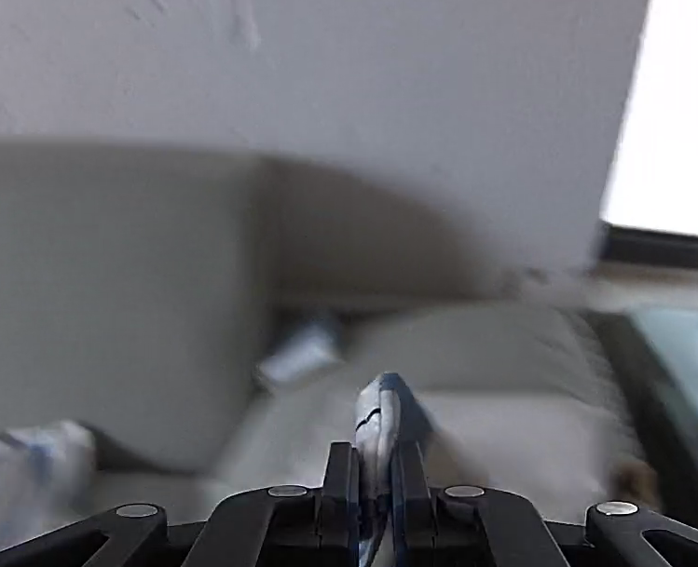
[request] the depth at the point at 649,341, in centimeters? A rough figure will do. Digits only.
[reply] 70
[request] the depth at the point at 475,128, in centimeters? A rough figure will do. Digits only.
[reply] 67
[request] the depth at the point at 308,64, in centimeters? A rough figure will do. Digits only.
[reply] 64
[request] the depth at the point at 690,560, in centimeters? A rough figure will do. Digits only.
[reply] 7
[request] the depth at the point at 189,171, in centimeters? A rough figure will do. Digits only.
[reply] 58
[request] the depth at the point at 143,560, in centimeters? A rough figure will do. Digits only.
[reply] 8
